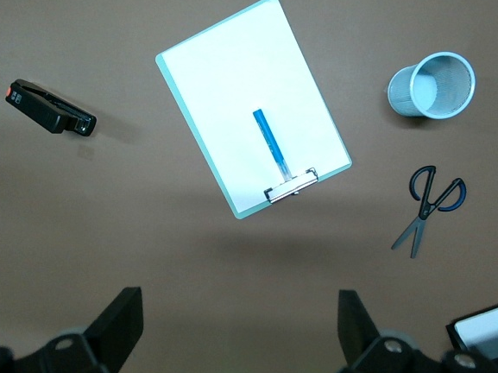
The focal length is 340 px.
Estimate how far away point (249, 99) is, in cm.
55.7
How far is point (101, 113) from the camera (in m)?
0.568
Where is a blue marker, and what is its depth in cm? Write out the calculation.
Location: (260, 118)
Opposite edges: (256, 110), (289, 180)
Span in the image = sqrt((289 - 256)^2 + (180 - 110)^2) = 77 px
True span ≈ 12.9 cm
Depth = focal length * true span / span in the image = 340 * 12.9 / 77 = 57.0 cm
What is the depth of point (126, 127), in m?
0.570
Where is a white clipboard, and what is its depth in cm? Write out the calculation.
Location: (242, 66)
Opposite edges: (214, 25), (295, 188)
Span in the image = sqrt((295 - 214)^2 + (188 - 25)^2) = 182 px
True span ≈ 30.0 cm
Depth = focal length * true span / span in the image = 340 * 30.0 / 182 = 56.0 cm
